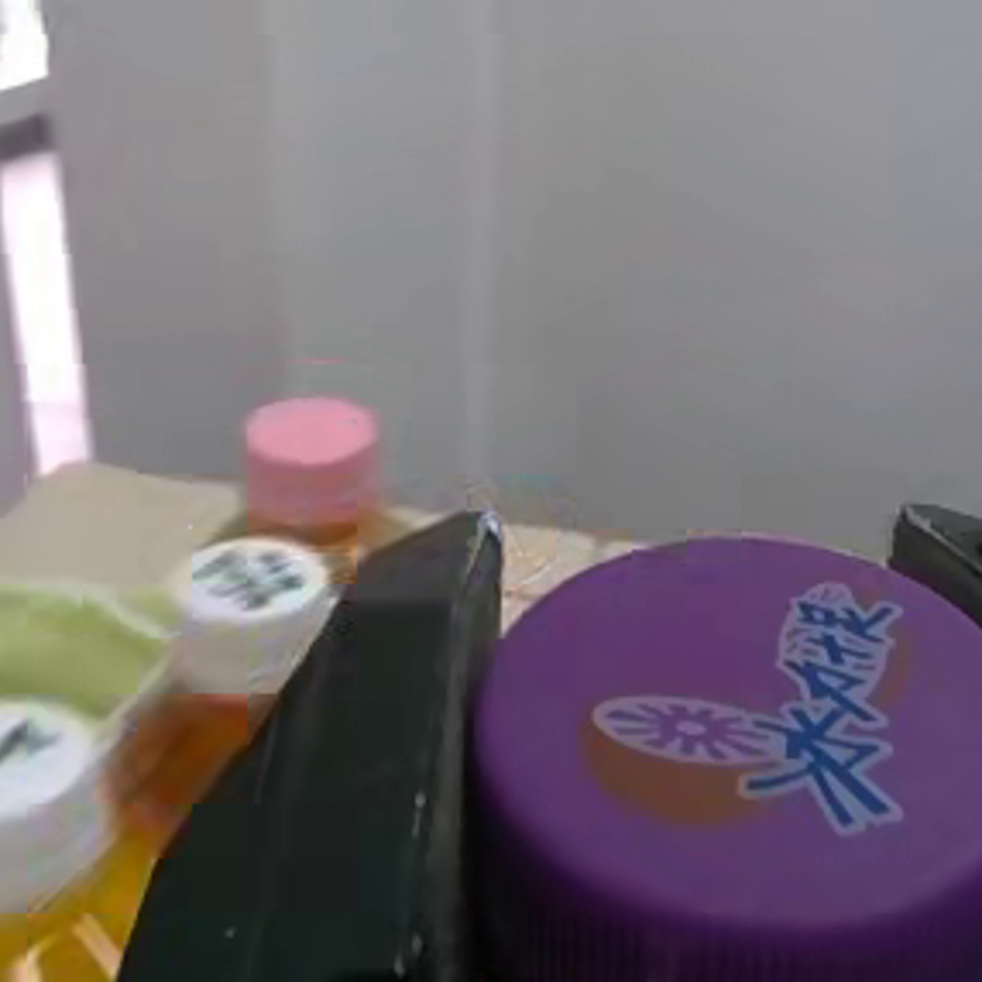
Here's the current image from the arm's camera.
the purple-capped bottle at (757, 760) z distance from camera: 7.0 centimetres.
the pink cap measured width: 2.8 centimetres.
